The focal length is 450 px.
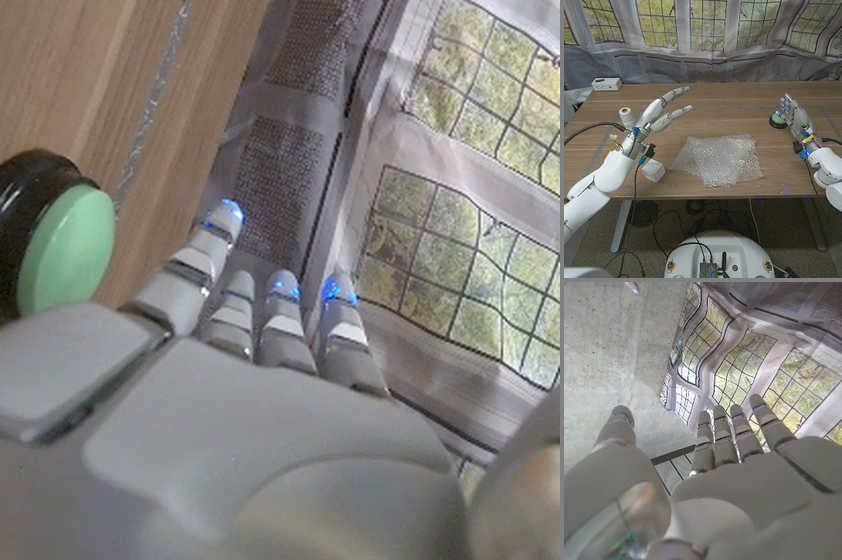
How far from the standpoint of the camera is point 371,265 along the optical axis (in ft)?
1.92

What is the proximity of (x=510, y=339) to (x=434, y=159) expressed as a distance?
23.7cm

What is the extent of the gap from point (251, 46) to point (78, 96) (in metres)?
0.38

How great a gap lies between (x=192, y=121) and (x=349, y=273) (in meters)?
0.26

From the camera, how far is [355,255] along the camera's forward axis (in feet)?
1.94

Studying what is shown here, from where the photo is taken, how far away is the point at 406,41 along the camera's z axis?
0.55 metres

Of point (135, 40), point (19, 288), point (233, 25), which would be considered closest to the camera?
point (19, 288)

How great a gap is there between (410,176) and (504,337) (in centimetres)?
22.2

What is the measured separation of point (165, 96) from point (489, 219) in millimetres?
407

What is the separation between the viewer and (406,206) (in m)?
0.55

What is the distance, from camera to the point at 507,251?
1.840 ft

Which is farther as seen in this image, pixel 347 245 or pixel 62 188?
pixel 347 245

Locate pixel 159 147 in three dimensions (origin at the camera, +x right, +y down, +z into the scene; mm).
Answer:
(-99, -105, 400)

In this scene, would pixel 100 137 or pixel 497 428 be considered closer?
pixel 100 137

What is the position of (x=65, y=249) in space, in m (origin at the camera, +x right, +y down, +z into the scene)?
(-0.099, -0.014, 0.230)

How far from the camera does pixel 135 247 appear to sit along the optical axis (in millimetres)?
428

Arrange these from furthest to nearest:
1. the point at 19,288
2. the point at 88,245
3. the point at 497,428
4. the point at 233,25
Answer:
the point at 497,428, the point at 233,25, the point at 88,245, the point at 19,288

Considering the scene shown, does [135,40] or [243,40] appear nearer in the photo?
[135,40]

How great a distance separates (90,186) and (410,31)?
1.539 ft

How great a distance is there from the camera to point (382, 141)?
551mm

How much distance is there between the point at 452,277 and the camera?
1.752 feet

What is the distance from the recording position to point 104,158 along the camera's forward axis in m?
0.31

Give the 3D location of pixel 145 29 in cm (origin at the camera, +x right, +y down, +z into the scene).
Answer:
(-8.4, -14.9, 30.1)
